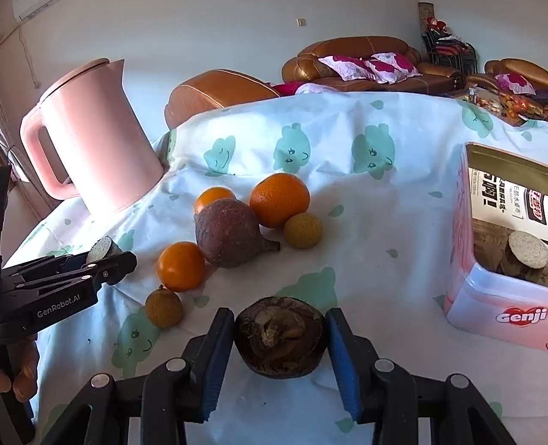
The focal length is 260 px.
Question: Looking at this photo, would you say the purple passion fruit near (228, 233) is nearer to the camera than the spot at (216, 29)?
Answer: Yes.

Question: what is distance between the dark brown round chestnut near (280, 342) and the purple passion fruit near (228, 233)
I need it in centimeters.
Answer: 8.5 centimeters.

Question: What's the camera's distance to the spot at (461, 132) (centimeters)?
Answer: 19.7 centimeters.

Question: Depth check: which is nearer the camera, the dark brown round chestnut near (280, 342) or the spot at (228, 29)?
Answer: The dark brown round chestnut near (280, 342).

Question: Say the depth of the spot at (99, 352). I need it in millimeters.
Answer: 150 millimeters.

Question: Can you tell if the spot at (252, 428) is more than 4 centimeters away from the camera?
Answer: Yes.

